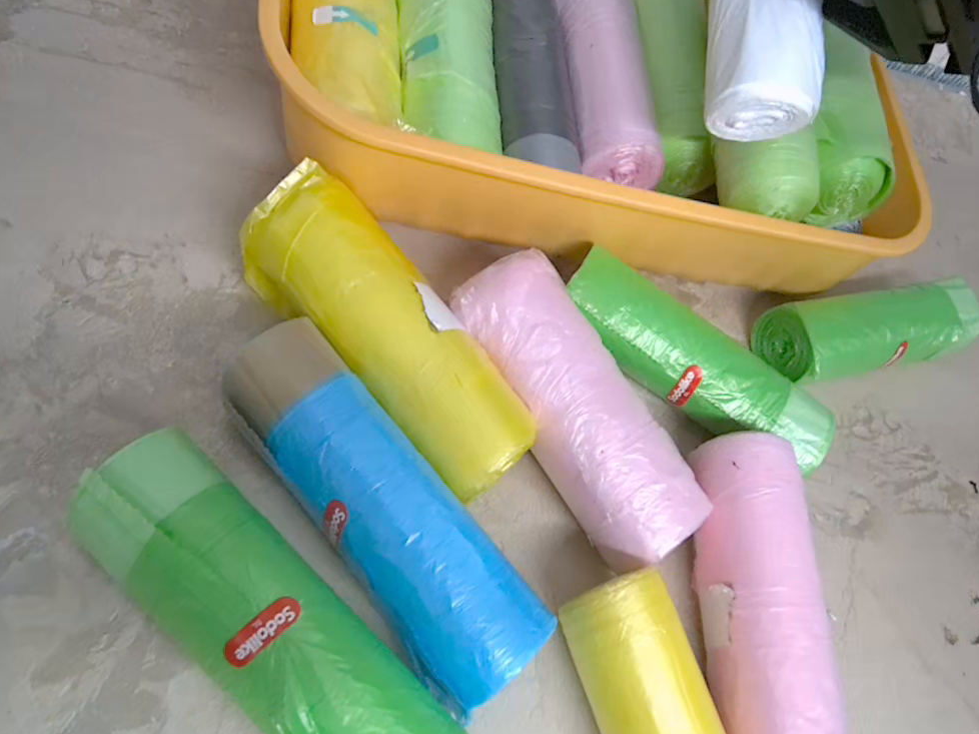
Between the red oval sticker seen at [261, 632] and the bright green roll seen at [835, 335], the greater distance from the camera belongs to the bright green roll.
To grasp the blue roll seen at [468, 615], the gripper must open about 42mm.
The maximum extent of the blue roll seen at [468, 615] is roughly 143mm.
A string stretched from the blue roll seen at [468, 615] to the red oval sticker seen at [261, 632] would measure 66mm.
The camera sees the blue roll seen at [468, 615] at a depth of 232mm.
